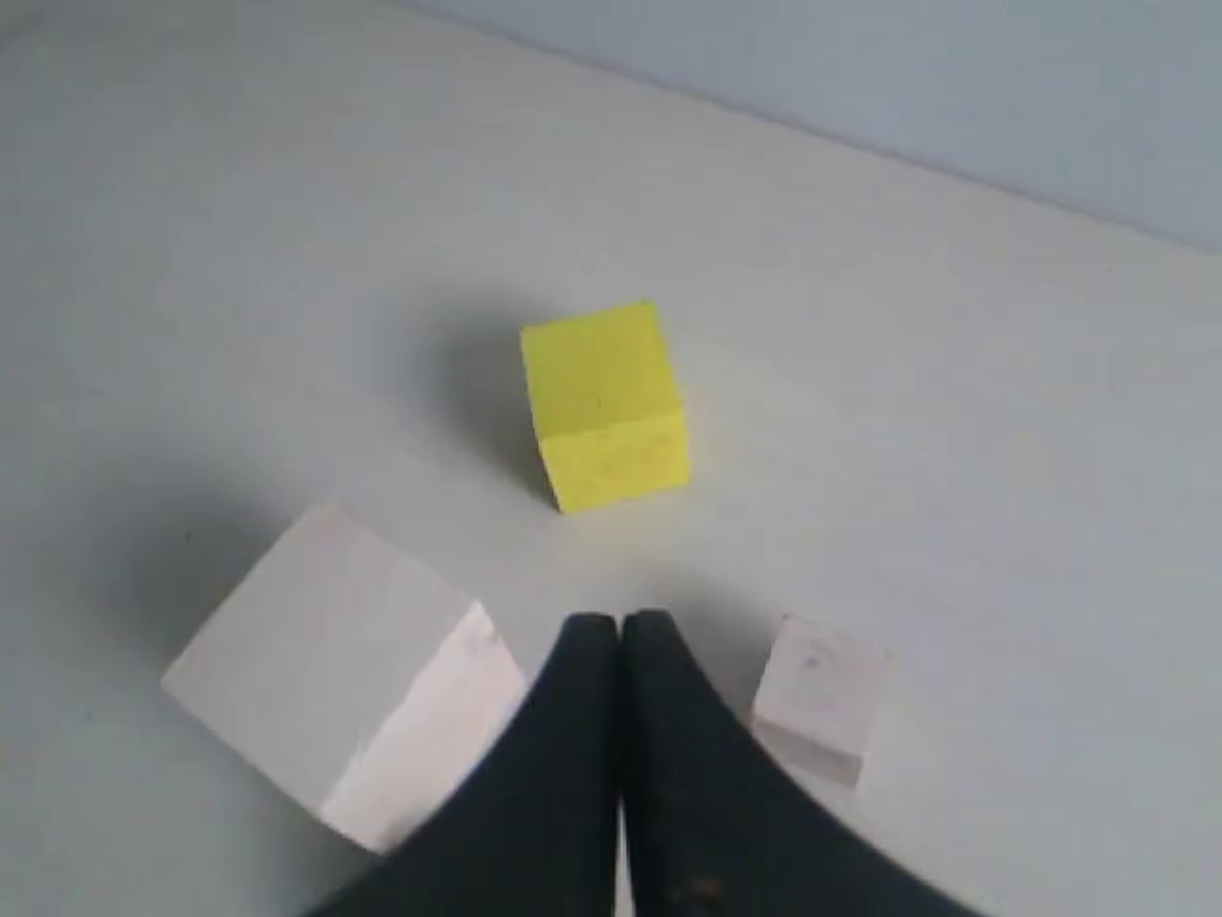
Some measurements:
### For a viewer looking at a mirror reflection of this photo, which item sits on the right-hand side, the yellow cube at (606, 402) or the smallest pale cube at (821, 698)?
the yellow cube

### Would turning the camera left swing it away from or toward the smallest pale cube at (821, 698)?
away from

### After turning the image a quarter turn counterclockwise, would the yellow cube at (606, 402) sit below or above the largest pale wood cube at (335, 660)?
above

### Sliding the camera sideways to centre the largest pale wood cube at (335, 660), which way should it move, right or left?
left

